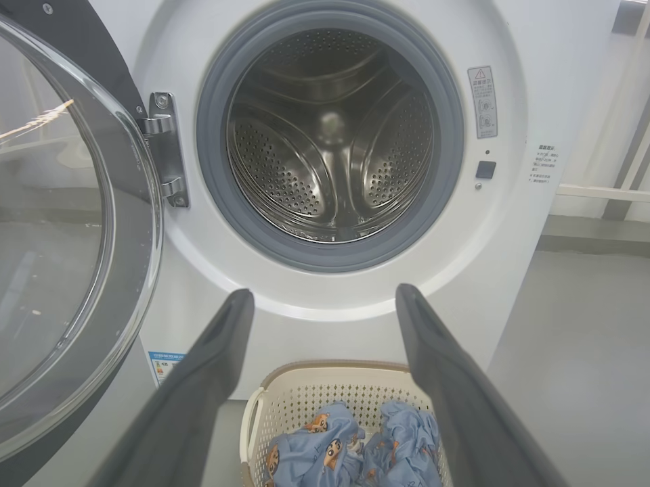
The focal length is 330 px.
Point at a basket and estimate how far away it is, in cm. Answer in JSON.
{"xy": [308, 384], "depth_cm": 56.8}
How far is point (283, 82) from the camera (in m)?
0.393
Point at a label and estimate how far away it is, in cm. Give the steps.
Pixel: (479, 73)
Edges: (479, 67), (489, 137)
Size in the image = sqrt((489 - 479)^2 + (137 - 67)^2) = 71 px
Physical size ≈ 8.2 cm
Depth = focal length * physical size / size in the image = 330 * 8.2 / 71 = 38.1 cm
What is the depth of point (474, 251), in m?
0.476
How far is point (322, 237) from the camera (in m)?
0.512
